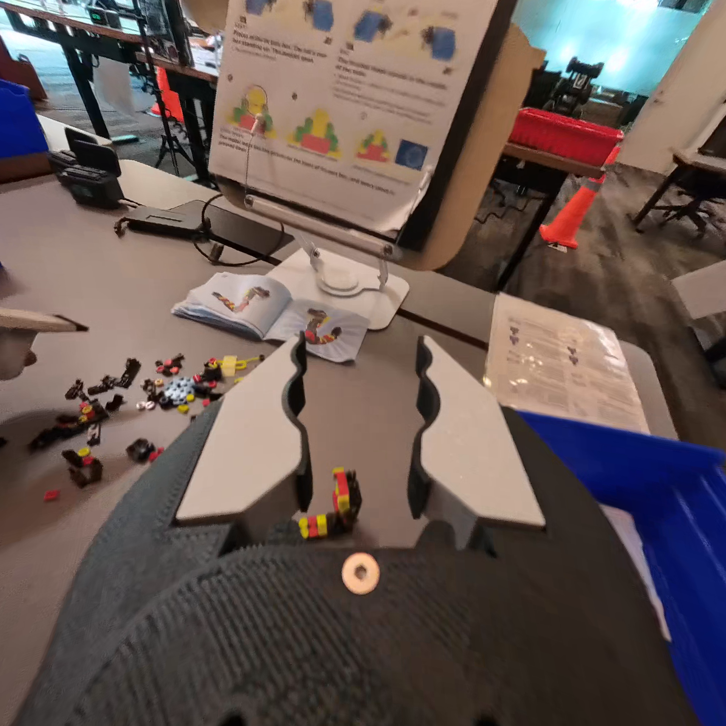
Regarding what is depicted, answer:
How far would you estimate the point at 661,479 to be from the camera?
304 millimetres

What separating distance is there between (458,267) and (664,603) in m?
2.058

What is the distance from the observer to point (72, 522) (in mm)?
253

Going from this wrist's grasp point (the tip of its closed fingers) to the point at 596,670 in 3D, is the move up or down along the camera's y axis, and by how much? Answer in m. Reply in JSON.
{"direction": "down", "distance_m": 0.055}

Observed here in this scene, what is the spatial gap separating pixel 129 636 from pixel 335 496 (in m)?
0.206

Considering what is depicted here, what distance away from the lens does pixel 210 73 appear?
157.6 cm

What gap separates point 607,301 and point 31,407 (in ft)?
8.931

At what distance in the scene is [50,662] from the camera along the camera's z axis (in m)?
0.044

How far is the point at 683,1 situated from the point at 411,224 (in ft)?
24.555

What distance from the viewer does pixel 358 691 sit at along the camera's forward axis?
0.039 meters

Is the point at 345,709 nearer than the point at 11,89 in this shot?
Yes

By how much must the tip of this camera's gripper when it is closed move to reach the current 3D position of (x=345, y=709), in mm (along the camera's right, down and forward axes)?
(-2, 57, -115)

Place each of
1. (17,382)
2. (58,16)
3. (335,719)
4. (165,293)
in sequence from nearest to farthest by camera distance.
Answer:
(335,719), (17,382), (165,293), (58,16)

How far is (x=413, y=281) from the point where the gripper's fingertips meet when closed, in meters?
0.463

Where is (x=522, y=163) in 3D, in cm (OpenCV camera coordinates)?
(72.8, -91.4, 139.5)

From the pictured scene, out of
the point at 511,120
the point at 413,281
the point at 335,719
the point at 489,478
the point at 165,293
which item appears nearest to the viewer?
the point at 335,719

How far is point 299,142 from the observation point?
0.356 metres

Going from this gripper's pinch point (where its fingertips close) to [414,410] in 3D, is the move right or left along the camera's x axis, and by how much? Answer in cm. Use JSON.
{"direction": "right", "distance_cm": 6.5}

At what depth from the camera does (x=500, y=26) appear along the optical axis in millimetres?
284

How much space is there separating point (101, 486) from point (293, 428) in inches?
11.94

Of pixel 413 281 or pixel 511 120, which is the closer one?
pixel 511 120

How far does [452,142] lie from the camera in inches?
12.51

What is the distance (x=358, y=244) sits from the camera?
1.188ft

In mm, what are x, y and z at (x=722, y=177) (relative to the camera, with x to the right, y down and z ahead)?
(3418, -1766, 2894)

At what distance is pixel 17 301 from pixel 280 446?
0.550 metres

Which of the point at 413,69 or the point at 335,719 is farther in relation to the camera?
the point at 413,69

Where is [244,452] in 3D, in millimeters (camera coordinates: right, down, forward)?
(-29, 22, 75)
